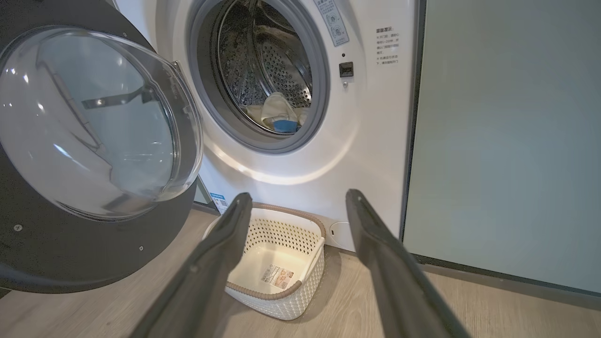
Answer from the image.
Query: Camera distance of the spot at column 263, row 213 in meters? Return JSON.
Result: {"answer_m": 0.638}
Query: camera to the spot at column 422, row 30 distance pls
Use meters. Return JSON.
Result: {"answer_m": 0.273}
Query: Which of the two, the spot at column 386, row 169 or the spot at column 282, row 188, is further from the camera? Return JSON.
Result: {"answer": "spot at column 282, row 188"}
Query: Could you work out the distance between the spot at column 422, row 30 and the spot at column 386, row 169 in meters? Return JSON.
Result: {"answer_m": 0.218}
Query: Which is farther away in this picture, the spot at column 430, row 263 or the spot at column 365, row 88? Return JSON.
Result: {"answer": "spot at column 430, row 263"}
